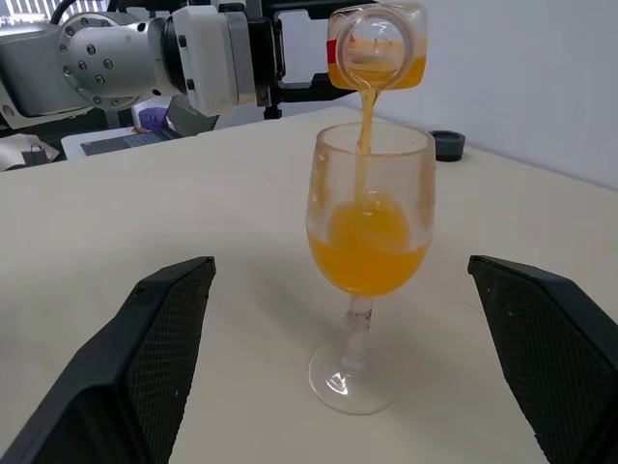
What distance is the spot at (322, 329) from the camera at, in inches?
12.2 inches.

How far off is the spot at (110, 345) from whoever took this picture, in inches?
2.4 inches.

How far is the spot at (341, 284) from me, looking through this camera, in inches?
8.4 inches.

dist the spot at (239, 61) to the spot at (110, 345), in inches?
7.0 inches.

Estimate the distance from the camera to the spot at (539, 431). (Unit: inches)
2.9 inches.

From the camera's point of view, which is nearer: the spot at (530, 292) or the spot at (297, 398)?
The spot at (530, 292).

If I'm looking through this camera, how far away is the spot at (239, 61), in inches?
8.0 inches.

